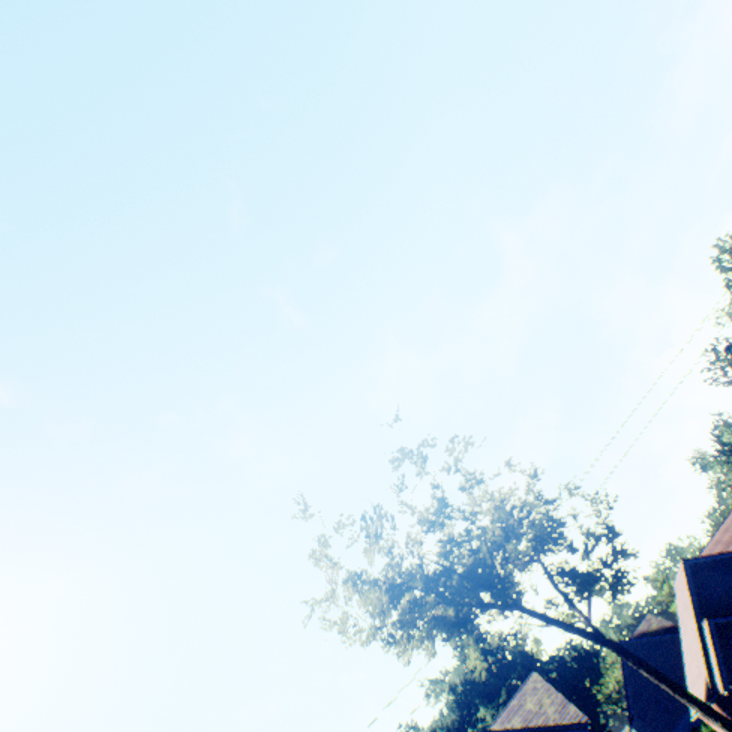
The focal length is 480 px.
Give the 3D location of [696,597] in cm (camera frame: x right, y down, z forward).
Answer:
(1887, 1335, 2613)

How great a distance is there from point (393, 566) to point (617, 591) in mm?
10773

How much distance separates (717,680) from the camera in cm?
2265

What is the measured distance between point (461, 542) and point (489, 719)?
4778 cm

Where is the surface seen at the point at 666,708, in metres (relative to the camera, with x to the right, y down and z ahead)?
(35.21, 40.28, 52.43)

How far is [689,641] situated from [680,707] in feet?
91.1

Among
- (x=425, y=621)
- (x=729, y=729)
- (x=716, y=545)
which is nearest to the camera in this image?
(x=729, y=729)

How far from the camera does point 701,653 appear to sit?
24.2m

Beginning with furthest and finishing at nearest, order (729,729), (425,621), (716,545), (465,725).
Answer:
(465,725), (716,545), (425,621), (729,729)

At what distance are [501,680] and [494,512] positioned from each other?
180ft

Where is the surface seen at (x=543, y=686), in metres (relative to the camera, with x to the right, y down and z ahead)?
(11.44, 20.65, 28.90)

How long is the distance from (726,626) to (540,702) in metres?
11.6

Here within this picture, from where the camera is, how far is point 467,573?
23.4m

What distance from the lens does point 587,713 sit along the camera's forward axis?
180ft

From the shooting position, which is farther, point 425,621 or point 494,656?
point 494,656

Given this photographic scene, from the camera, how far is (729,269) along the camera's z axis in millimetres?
28476

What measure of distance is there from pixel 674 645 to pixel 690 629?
29.9 meters

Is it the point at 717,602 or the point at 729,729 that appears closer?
the point at 729,729

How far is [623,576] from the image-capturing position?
69.3ft

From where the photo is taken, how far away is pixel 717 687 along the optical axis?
22.8 m

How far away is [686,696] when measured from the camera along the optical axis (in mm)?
17493

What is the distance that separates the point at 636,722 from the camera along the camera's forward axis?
4911 centimetres

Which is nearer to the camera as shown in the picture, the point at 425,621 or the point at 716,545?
the point at 425,621
